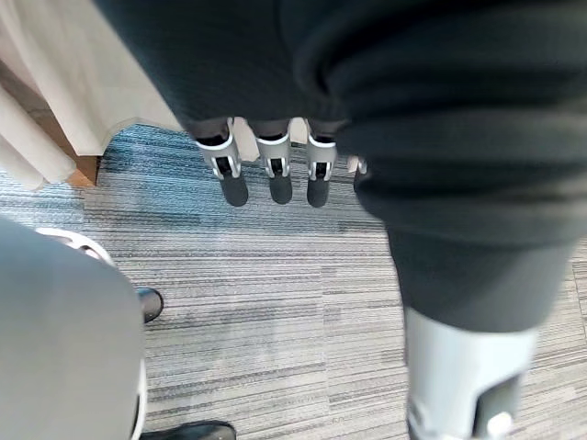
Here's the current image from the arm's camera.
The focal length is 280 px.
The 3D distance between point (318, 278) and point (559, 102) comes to 544 millimetres.
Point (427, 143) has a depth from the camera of 52 millimetres.
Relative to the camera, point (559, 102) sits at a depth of 44 millimetres.
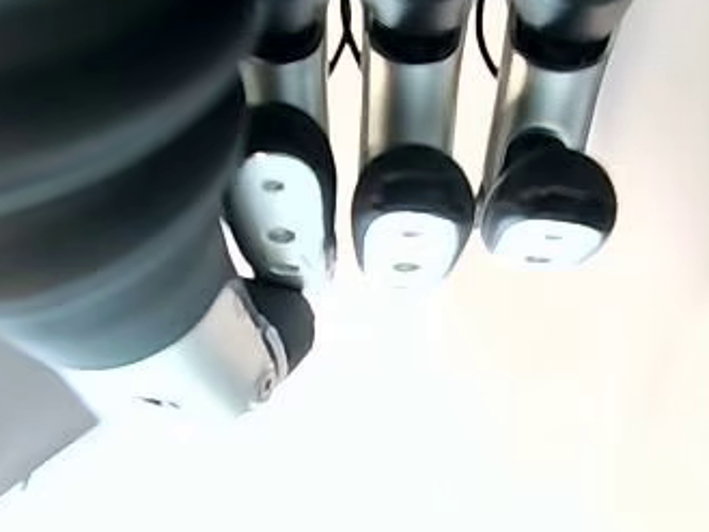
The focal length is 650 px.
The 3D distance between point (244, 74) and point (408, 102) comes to 30 millimetres.
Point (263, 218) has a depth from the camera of 124 millimetres.
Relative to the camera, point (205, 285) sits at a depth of 81 millimetres.
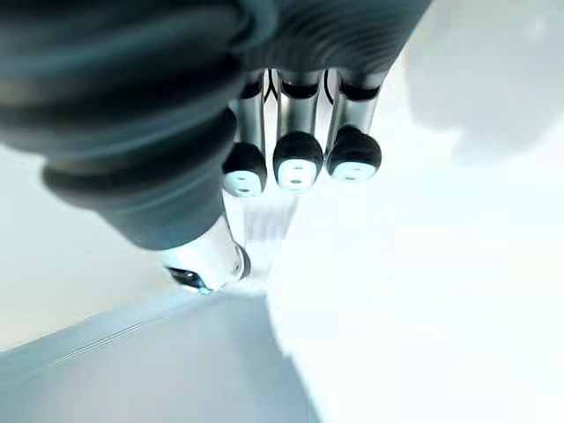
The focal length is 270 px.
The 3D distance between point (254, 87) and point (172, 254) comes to 77 millimetres.
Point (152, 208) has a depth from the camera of 69 millimetres.
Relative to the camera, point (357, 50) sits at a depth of 70 millimetres.
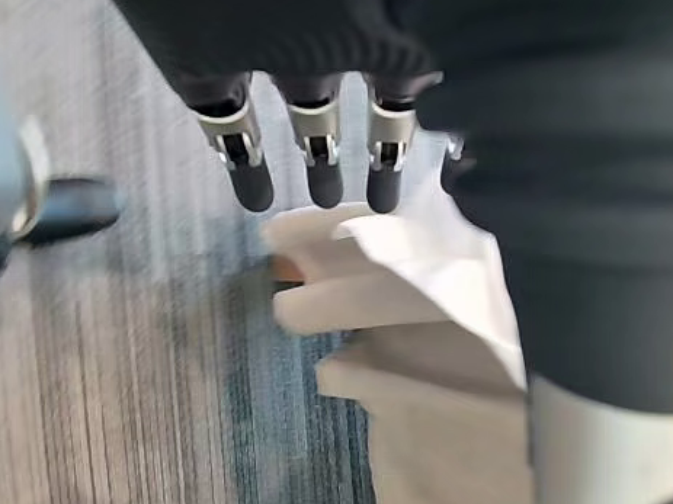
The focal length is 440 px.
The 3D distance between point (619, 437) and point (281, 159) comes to 584 millimetres.
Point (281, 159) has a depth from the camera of 612 millimetres.
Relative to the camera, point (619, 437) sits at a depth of 61 millimetres.
